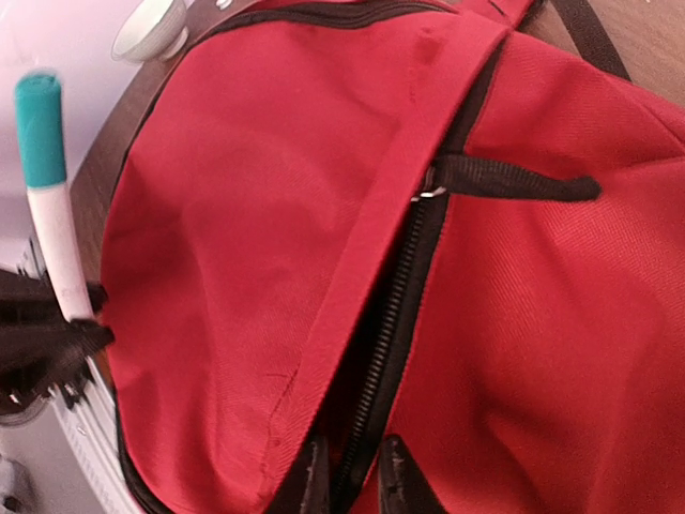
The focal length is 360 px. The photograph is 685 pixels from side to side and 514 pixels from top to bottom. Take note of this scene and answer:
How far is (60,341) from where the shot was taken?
11.5 cm

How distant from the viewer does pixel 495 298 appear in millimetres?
103

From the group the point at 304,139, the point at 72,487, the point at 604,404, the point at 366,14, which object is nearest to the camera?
the point at 604,404

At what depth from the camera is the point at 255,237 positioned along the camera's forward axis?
0.508 feet

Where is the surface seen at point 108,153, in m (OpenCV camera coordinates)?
(-0.297, -0.126, 0.372)

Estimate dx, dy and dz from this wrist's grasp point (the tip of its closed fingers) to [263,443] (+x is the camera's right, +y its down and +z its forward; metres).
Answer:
(-0.038, 0.028, 0.048)

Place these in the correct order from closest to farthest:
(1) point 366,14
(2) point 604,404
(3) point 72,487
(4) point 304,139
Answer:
(2) point 604,404, (4) point 304,139, (1) point 366,14, (3) point 72,487

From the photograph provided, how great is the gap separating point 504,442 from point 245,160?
6.15 inches

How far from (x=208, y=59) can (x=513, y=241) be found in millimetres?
188

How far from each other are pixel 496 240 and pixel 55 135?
12.6 centimetres

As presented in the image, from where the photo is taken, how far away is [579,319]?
0.094 m

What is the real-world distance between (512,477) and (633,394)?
0.046 m

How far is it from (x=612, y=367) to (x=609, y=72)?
0.179 metres

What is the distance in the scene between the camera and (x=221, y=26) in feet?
0.599

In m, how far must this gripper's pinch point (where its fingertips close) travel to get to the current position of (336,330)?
0.035

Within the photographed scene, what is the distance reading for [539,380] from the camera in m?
0.095

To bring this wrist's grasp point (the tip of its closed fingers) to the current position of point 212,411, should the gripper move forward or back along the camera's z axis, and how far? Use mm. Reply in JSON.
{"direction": "forward", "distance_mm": 68}

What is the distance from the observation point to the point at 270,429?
0.136m

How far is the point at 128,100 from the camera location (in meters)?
0.384

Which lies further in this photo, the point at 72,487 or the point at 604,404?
the point at 72,487

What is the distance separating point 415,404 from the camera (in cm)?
10.1

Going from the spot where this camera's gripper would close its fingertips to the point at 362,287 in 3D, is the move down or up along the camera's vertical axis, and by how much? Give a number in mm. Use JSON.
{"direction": "up", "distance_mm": 46}

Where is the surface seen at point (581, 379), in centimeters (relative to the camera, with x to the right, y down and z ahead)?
(7.1, 3.8, 9.0)

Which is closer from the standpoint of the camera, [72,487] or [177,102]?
[177,102]

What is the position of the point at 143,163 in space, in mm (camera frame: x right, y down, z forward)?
(-127, -57, 196)

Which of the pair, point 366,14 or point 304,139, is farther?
point 366,14

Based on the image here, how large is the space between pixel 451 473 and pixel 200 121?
196mm
